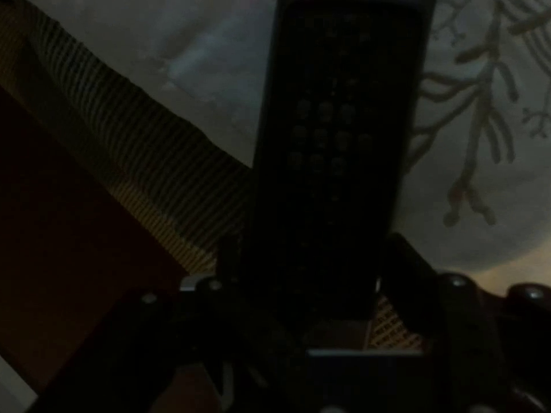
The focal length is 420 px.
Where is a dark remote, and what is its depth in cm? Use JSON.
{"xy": [347, 52], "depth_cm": 14.1}
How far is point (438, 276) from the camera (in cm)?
12.9
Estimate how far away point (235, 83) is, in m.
0.166
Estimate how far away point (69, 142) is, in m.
0.365
